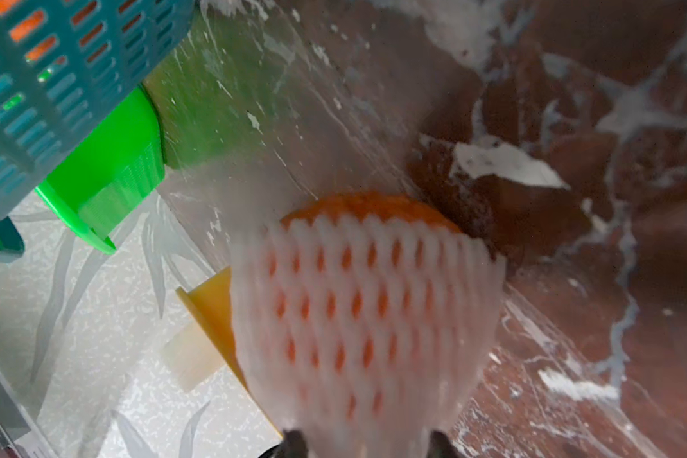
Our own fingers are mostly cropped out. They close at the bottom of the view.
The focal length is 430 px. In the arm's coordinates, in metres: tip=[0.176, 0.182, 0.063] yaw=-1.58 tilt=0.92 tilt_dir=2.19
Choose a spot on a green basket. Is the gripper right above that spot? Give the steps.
Green basket: pixel (108, 175)
Going straight down, the gripper lands at: (375, 436)
Error right in the picture ~ -0.272 m
Error up in the picture ~ -0.151 m (as if seen from straight overhead; perspective puts the point's pixel above the landing spot)
Picture right, in the arm's axes = (cos(yaw), sin(yaw)) = (cos(-1.58), sin(-1.58)) = (-0.009, -1.000)
Picture up, in the arm's axes = (-sin(yaw), cos(yaw)) = (1.000, -0.009)
Move = error right * picture right + error up * picture up = -0.272 * (-0.009, -1.000) + (-0.151) * (1.000, -0.009) = (-0.149, 0.273) m
Target = tip + move = (0.176, 0.182) + (-0.149, 0.273) = (0.027, 0.455) m
Distance to move = sqrt((-0.149)**2 + 0.273**2) = 0.311 m
Lined up (within 0.02 m)? 0.311 >= 0.02, so no
